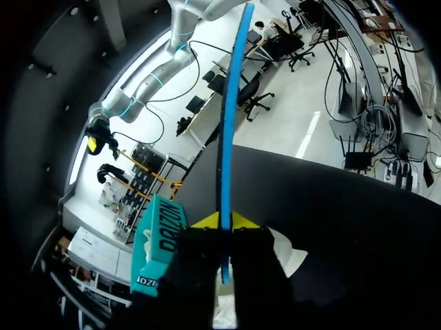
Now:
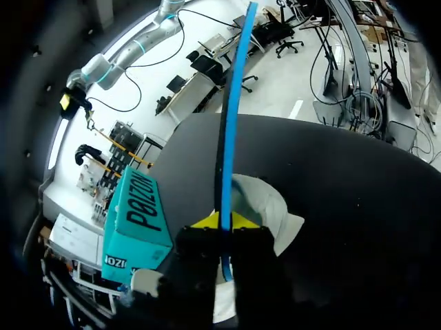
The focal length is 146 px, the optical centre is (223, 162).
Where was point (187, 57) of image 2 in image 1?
[204, 78]
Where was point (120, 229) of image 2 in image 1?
[155, 256]
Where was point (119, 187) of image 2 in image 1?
[149, 215]
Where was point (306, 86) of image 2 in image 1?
[321, 102]
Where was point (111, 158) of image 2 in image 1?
[134, 177]
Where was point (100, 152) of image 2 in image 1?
[122, 171]
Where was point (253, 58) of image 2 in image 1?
[268, 74]
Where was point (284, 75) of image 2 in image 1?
[299, 90]
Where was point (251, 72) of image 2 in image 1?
[267, 89]
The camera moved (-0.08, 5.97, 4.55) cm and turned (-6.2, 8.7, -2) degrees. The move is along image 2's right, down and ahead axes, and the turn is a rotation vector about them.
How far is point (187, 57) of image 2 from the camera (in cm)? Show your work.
Match in image 1: (204, 78)
Lens distortion: too large to triangulate
Estimated depth ≈ 185.4 cm
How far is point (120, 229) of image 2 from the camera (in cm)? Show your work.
Match in image 1: (155, 256)
Lens distortion: too large to triangulate
Estimated depth ≈ 24.0 cm
